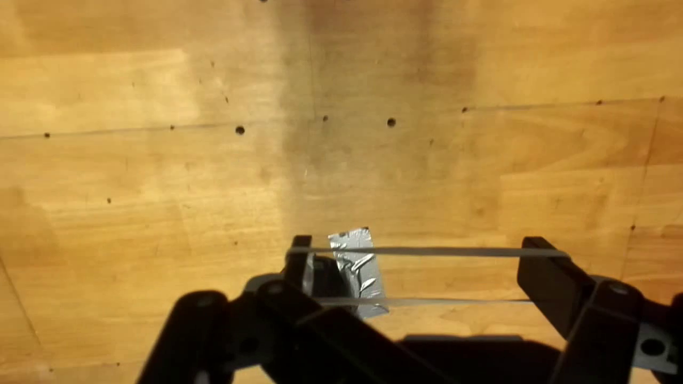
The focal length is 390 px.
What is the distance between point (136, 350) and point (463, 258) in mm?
435

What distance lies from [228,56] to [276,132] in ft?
0.29

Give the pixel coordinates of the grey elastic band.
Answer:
(443, 251)

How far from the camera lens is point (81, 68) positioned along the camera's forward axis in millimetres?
384

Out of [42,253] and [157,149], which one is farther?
[42,253]

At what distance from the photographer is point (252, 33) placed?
0.38 meters

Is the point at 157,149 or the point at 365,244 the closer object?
the point at 157,149

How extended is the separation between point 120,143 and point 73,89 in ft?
0.21

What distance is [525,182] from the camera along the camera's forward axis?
445 millimetres

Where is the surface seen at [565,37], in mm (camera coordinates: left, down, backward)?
(-222, -157, -391)

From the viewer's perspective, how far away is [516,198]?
45.2 cm

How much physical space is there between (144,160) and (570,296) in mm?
415

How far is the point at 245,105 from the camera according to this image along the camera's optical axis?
402mm

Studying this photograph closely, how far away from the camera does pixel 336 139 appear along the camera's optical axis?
16.48 inches

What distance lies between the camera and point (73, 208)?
436 mm

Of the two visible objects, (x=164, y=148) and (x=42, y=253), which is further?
(x=42, y=253)

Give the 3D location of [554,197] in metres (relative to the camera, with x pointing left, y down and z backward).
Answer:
(-0.245, 0.004, -0.454)

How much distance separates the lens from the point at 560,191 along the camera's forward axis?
452mm
